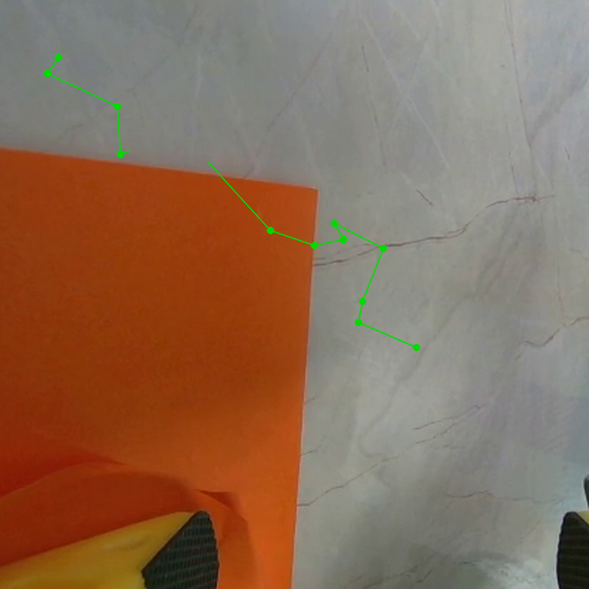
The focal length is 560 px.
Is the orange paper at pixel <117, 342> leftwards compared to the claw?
yes
